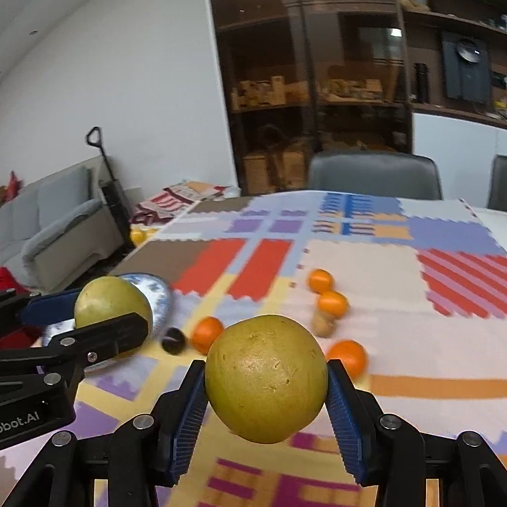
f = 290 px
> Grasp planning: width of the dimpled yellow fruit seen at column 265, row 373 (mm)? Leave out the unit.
46
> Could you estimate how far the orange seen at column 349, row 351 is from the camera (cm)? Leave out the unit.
24.9
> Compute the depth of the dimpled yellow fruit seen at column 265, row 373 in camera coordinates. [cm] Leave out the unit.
9.6
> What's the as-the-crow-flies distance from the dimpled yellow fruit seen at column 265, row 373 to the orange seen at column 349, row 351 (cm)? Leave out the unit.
17.3
